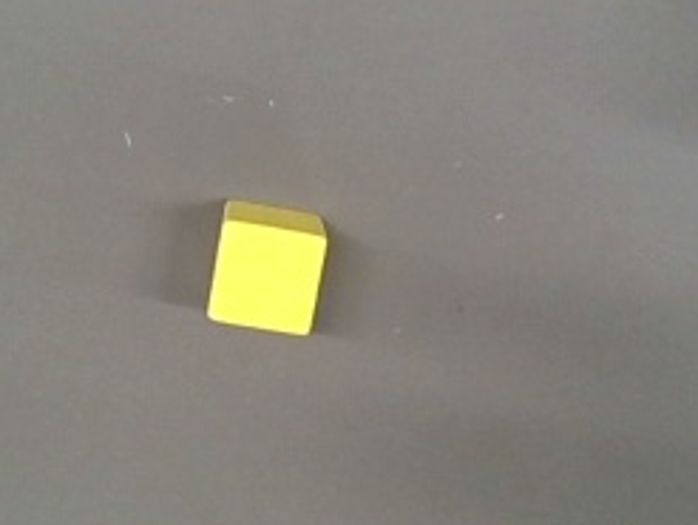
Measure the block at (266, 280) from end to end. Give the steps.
True size ≈ 5.7 cm
Edges: (259, 326), (278, 209)
Apparent size = √((278 - 259)² + (326 - 209)²) = 119 px
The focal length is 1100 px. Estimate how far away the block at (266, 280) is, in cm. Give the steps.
Distance = focal length × true size / apparent size = 1100 × 5.7 / 119 = 52.7 cm
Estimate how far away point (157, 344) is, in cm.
57.3
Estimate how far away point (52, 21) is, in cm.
54.0
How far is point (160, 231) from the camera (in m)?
0.562
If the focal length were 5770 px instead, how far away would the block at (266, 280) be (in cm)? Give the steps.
Distance = focal length × true size / apparent size = 5770 × 5.7 / 119 = 276.4 cm
